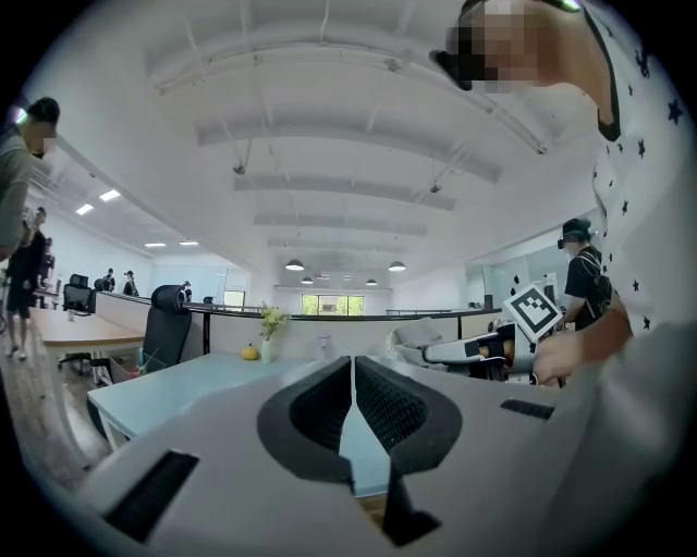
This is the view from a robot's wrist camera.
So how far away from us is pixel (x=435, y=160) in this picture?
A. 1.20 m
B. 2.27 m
B.

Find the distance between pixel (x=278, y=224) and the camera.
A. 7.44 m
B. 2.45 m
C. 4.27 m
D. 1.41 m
C.

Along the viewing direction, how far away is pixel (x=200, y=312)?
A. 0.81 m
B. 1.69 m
A.

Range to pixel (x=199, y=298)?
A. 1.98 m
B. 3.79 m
B.

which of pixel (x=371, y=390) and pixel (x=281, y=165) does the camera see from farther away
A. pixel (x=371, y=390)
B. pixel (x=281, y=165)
B.

